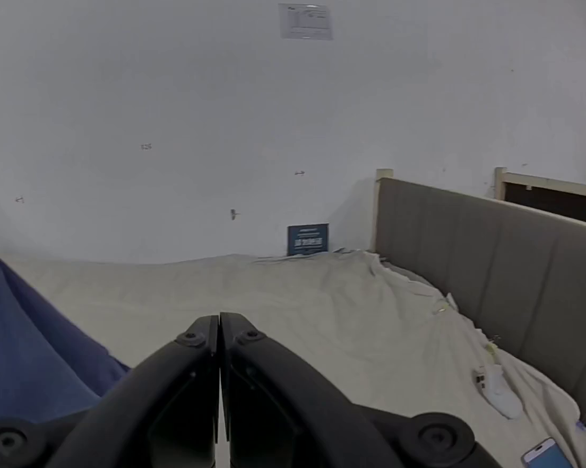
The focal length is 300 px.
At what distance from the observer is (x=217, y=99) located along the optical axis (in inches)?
41.04

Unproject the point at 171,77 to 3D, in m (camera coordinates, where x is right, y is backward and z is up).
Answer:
(-0.450, -0.975, 0.597)

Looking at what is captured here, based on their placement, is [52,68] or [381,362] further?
[52,68]

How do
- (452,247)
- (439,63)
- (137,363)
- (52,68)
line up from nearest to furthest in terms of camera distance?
1. (137,363)
2. (452,247)
3. (52,68)
4. (439,63)

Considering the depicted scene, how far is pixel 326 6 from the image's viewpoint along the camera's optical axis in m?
1.031

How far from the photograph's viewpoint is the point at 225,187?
114.3cm

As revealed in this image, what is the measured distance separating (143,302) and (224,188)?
21.64 inches

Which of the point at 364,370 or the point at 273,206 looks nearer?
the point at 364,370

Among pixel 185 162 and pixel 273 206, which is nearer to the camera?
pixel 185 162

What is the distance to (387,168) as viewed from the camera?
1.191 meters

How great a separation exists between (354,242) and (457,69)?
1006 mm

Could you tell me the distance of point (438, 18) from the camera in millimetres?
1153

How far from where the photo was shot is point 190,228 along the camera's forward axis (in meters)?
1.151

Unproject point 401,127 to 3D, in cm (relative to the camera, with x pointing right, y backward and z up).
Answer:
(49.9, -124.9, 44.6)

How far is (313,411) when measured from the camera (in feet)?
0.202

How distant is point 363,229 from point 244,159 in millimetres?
599

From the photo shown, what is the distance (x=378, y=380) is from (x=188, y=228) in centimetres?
89.9

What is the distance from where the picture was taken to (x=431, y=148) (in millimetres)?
1310

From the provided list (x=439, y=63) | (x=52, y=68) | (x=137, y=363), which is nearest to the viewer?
(x=137, y=363)

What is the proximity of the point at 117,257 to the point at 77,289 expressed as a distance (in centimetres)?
33.4

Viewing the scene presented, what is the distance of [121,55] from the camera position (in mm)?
897

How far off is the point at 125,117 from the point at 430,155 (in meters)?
1.347

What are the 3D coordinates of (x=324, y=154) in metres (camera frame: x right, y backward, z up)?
(0.132, -1.199, 0.317)
